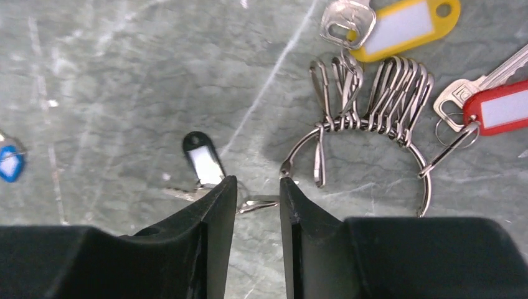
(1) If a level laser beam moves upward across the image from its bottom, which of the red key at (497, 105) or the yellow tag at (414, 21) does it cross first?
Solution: the red key
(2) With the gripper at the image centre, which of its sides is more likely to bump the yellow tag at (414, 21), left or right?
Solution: right
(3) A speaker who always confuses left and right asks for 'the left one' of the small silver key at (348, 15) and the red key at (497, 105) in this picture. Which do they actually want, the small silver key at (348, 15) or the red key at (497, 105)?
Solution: the red key
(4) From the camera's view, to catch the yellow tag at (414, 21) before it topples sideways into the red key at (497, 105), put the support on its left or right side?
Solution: right
